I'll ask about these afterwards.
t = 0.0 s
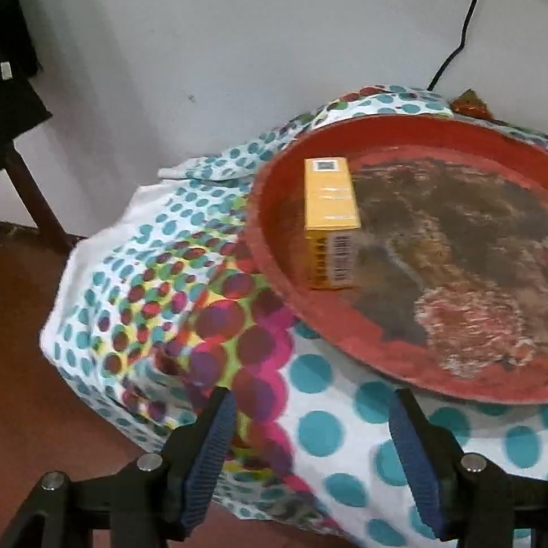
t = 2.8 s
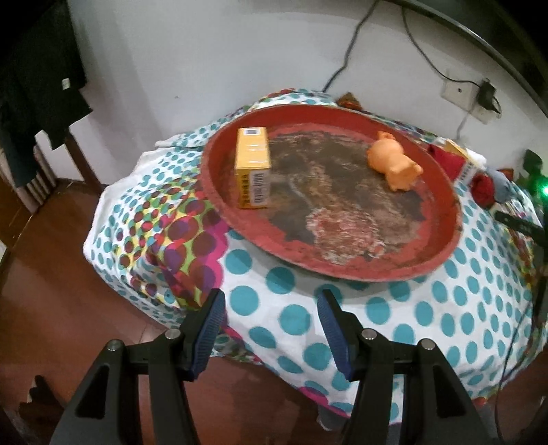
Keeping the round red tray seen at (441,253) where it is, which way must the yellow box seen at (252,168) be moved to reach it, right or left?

Right

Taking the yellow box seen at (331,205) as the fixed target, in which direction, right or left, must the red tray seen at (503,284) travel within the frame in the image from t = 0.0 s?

Left

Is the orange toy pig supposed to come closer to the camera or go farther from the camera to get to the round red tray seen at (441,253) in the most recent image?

Closer

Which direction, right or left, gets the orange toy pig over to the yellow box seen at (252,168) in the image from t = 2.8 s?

Left

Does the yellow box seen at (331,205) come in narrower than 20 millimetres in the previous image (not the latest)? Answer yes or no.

No

